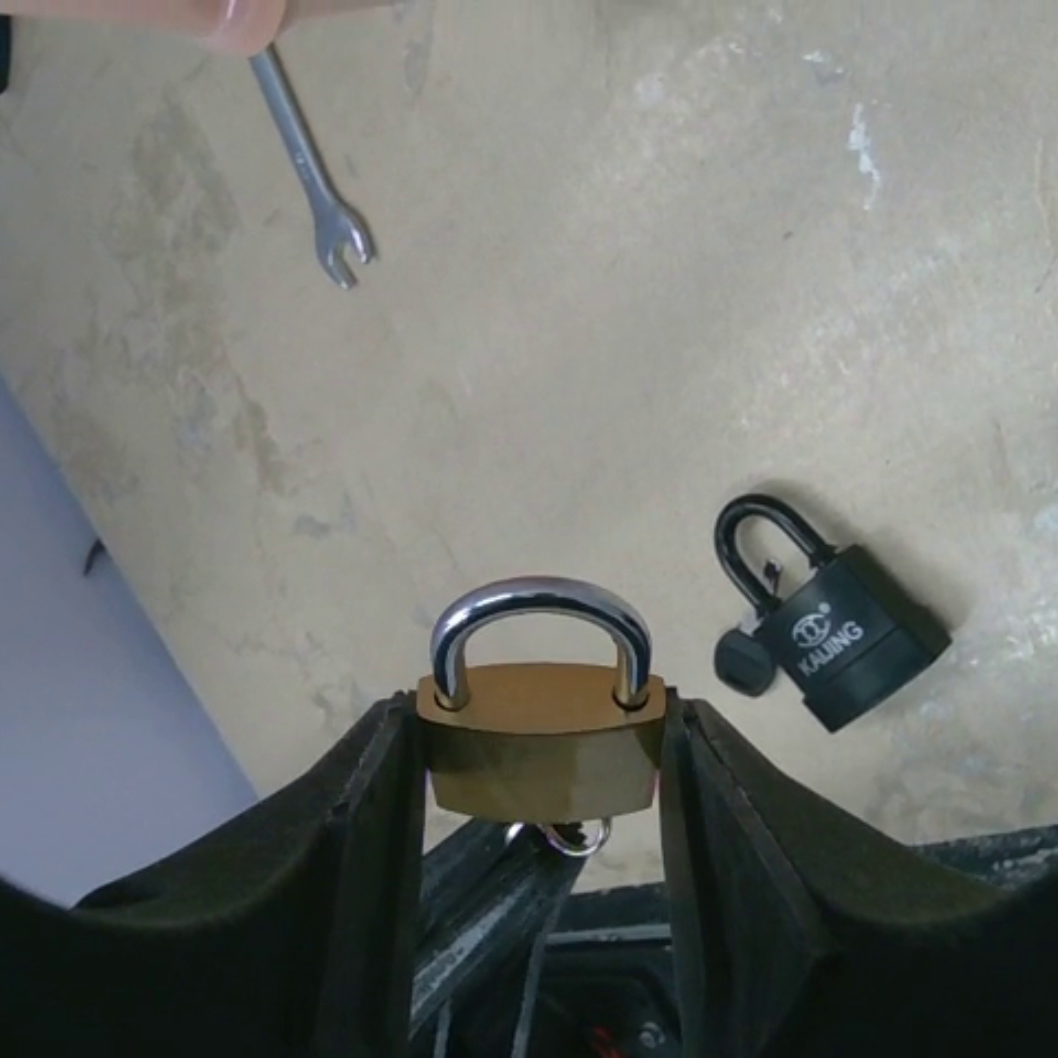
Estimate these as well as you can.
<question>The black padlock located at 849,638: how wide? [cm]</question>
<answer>5</answer>
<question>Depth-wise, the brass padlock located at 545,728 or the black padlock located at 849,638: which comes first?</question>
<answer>brass padlock</answer>
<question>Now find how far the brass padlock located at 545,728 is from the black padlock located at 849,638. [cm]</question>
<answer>20</answer>
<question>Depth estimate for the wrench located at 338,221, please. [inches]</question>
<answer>17</answer>
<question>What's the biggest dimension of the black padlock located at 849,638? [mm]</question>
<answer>85</answer>
